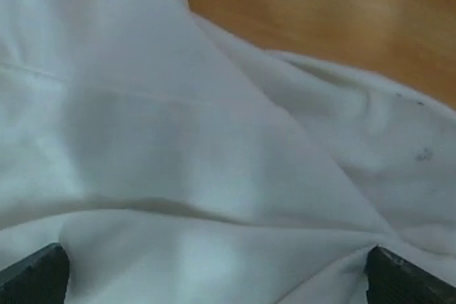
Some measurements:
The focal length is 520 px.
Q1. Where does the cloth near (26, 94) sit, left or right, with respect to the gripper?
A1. left

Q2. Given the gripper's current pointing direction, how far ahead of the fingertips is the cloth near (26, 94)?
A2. 2.5 cm

